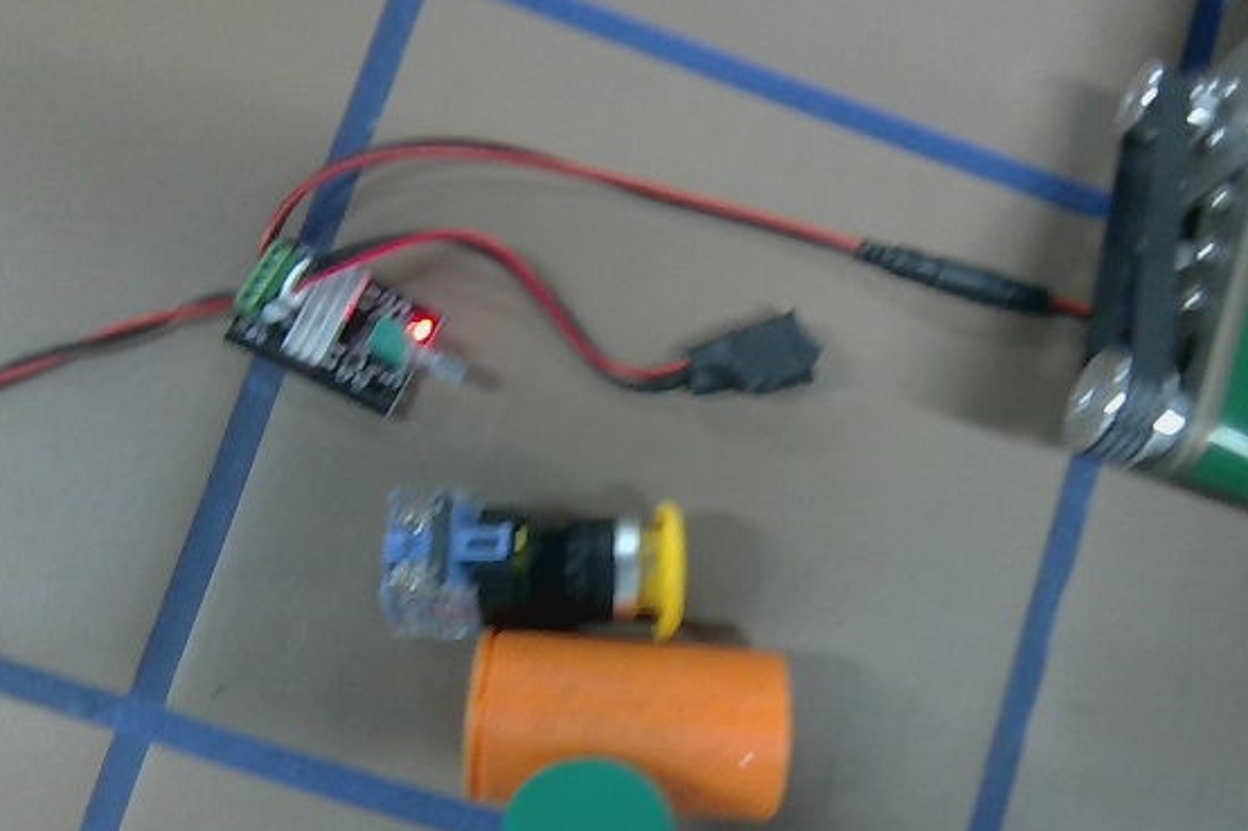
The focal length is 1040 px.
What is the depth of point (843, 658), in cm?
29.4
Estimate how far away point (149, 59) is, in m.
0.29
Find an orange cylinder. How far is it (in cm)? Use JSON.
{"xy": [692, 712], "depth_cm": 24.7}
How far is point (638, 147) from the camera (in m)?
0.30
